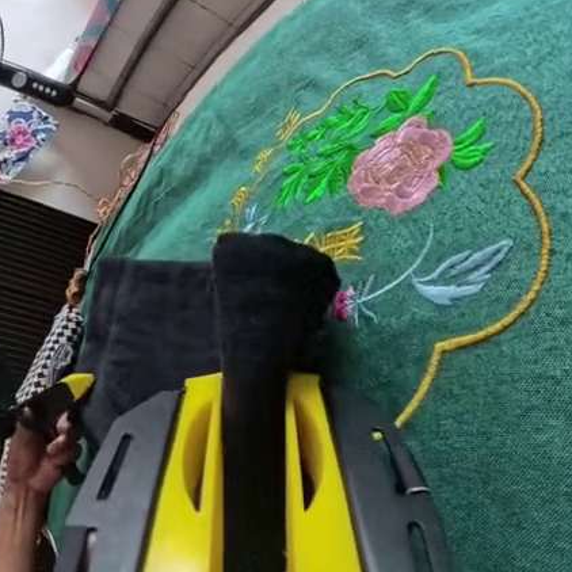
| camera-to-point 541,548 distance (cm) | 8.1 |
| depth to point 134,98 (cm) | 141.4 |
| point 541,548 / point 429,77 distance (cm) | 23.4 |
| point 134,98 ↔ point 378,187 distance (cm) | 154.3 |
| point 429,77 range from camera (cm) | 20.7 |
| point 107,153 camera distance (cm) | 147.5 |
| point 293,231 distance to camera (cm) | 25.6 |
